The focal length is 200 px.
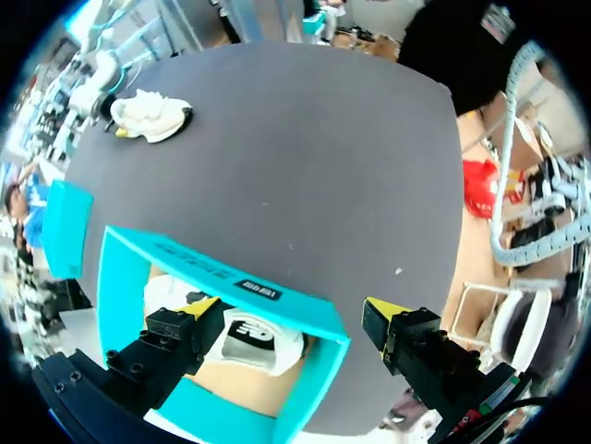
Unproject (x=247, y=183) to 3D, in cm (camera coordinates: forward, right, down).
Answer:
(33.7, -8.4, -7.7)

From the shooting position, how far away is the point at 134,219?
351 mm

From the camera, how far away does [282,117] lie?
1.159 ft

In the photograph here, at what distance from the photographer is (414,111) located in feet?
1.10

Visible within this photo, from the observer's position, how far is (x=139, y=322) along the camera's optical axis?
0.977 feet

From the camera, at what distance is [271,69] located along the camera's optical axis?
0.38m

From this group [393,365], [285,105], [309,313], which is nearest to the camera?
[393,365]

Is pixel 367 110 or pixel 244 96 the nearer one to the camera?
pixel 367 110

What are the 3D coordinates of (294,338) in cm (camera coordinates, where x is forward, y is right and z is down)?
(21.2, 0.0, 13.7)

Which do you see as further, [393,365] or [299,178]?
[299,178]

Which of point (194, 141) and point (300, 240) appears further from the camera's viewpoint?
point (194, 141)

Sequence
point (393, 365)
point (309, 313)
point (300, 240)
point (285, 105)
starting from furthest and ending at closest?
1. point (285, 105)
2. point (300, 240)
3. point (309, 313)
4. point (393, 365)

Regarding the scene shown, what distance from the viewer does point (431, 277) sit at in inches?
11.34

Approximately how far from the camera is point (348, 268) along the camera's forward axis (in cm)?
30.4

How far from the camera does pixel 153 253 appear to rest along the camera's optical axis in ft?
0.66

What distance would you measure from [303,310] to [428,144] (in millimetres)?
407

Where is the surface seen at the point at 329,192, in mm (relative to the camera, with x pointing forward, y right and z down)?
(324, 59, -57)

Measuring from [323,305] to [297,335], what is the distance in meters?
0.06

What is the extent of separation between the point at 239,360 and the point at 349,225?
263 millimetres

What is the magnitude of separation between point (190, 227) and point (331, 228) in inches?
10.12

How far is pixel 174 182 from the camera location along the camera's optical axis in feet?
1.16

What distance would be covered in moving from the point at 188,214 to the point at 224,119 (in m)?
0.22

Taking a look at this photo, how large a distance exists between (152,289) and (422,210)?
1.636 feet
